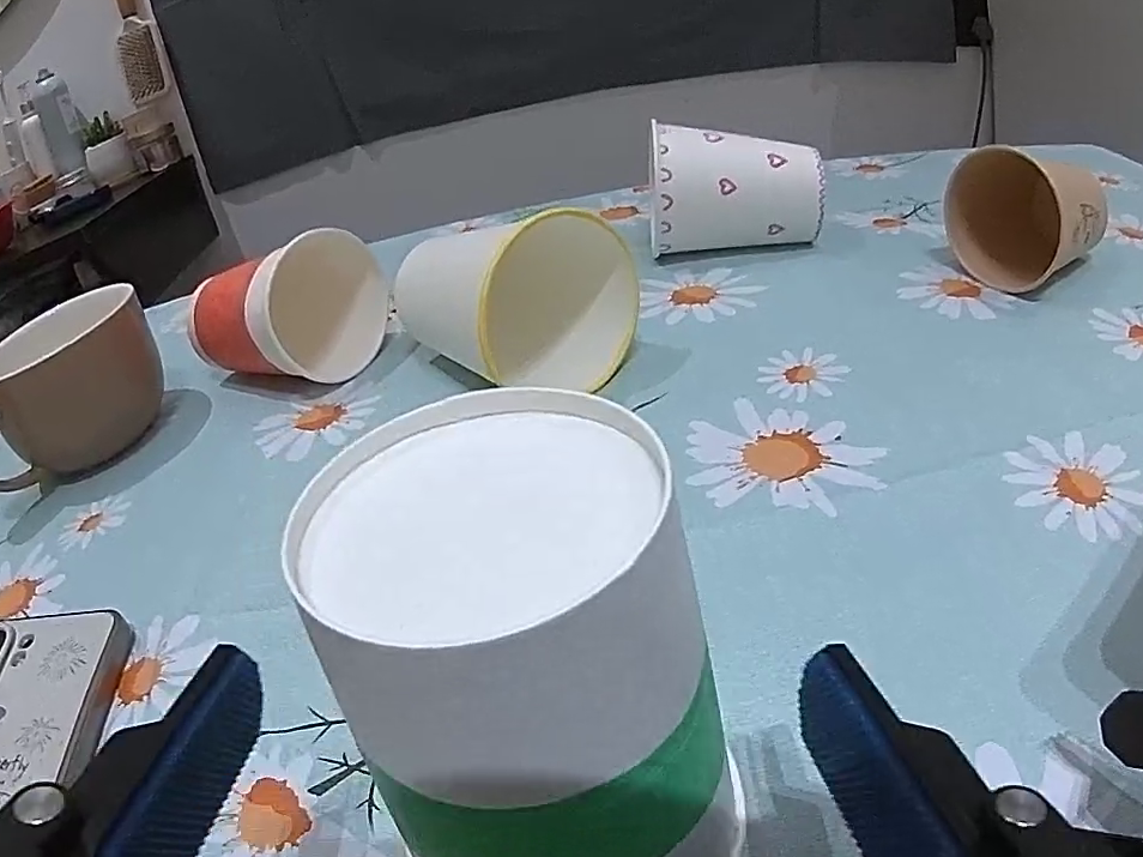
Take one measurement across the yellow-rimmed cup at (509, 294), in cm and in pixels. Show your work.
True size ≈ 10.9 cm
Endpoints: (392, 286), (640, 305)
Size in the image = √((640 − 392)² + (305 − 286)²) = 249 px
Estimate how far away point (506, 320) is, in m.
0.270
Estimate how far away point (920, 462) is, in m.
0.217
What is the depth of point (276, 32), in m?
0.873
